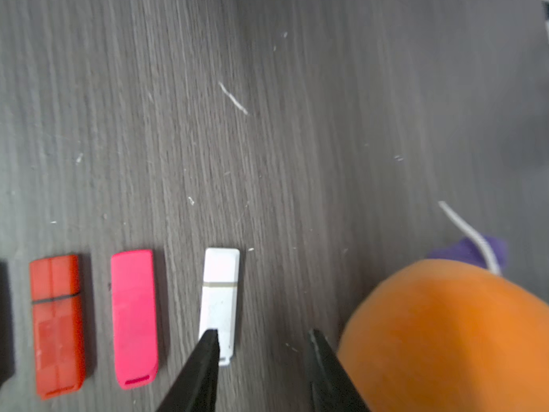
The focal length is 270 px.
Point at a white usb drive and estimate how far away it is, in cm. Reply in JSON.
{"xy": [222, 259], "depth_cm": 13.9}
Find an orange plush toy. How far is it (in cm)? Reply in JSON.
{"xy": [456, 351], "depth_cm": 9.1}
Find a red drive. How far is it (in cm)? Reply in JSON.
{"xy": [55, 277], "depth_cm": 11.7}
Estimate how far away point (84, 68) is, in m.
0.14
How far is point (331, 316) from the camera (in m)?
0.16
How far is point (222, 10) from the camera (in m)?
0.16
